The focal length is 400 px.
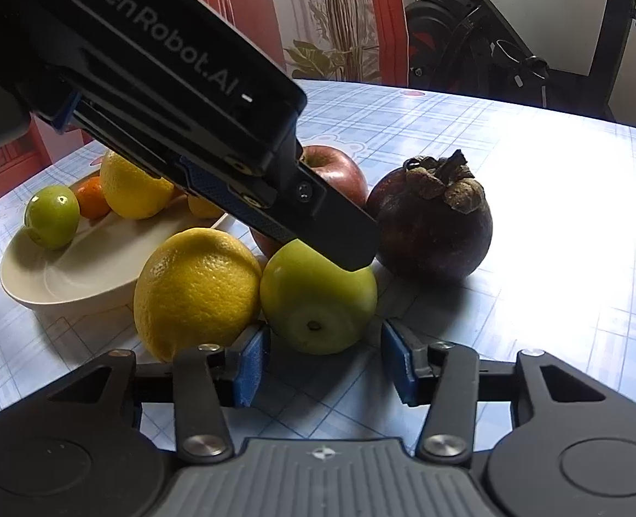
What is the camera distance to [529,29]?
1.076 metres

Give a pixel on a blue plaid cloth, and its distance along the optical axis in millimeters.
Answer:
(628,250), 218 millimeters

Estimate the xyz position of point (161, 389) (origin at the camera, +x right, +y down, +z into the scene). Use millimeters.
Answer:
(-37, 31, 89)

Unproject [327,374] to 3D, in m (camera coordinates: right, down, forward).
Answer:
(0.004, 0.052, 0.178)

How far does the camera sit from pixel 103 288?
23.4 cm

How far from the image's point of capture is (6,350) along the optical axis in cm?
20.4

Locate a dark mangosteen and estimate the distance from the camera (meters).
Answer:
(434, 225), 0.174 meters

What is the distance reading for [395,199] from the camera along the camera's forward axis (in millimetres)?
183

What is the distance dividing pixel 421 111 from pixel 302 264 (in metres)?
0.313

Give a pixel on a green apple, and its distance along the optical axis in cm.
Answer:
(319, 299), 14.3 cm

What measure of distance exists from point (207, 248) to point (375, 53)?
1107mm

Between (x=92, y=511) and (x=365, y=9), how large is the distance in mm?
1205

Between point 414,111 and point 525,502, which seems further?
point 414,111

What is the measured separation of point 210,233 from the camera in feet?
0.578

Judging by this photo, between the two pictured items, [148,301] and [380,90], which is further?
[380,90]

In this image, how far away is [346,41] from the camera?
102.5cm

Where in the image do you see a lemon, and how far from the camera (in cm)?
[196, 291], 15.5 cm

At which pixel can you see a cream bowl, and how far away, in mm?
(70, 274), 248 mm

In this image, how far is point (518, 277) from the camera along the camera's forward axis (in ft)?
0.736

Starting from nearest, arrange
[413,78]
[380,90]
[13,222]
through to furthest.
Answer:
[13,222], [380,90], [413,78]

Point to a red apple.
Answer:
[335,176]

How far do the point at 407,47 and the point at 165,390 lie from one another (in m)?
1.262

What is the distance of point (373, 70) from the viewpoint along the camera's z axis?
110.9 centimetres
